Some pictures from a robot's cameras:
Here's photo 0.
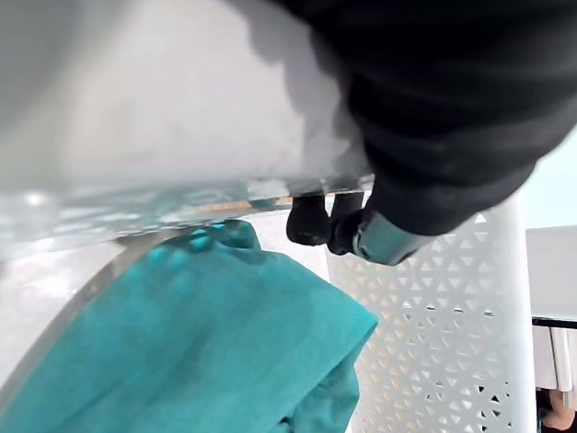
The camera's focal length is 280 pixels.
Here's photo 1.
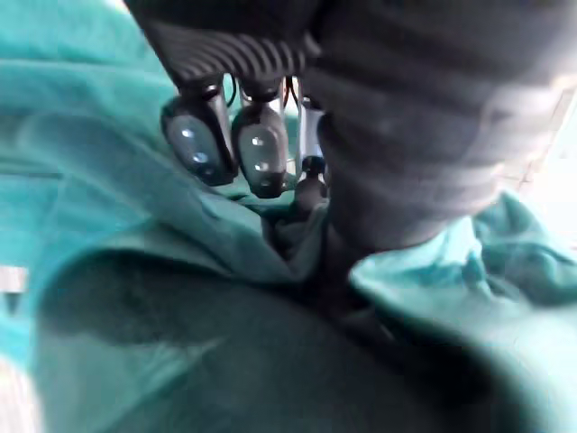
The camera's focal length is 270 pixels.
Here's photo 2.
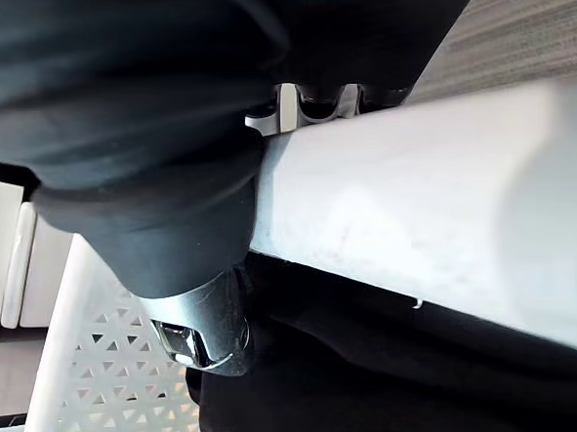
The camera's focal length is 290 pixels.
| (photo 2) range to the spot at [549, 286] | 4.3 cm |
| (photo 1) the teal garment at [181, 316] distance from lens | 6.0 cm |
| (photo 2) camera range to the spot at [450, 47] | 66.7 cm |
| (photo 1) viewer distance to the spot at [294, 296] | 7.3 cm |
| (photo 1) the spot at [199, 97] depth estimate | 8.8 cm |
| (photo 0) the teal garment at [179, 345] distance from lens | 12.8 cm |
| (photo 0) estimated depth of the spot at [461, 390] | 17.4 cm |
